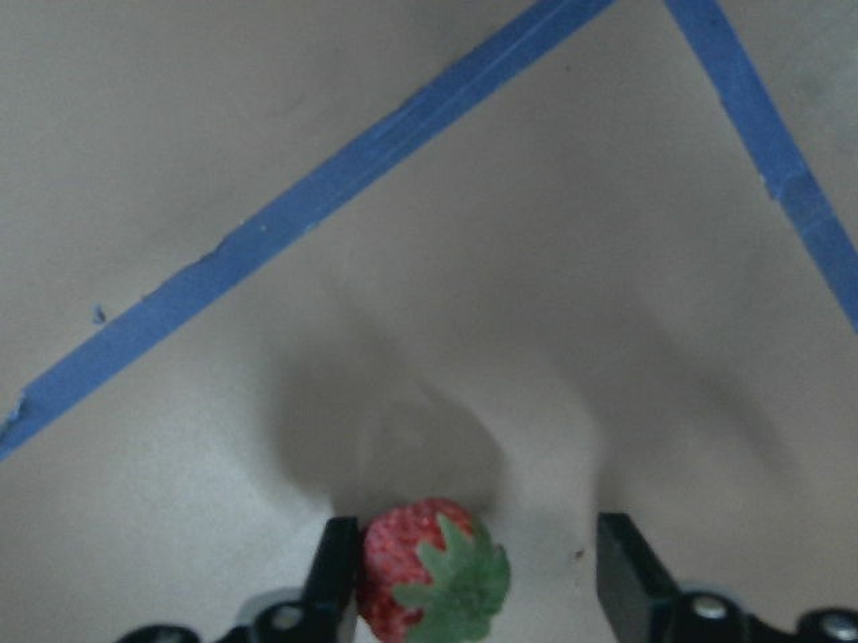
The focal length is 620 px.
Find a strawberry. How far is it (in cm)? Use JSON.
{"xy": [433, 583], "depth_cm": 13.0}
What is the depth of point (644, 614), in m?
0.124
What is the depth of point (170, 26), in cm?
13.3
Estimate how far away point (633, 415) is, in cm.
15.3
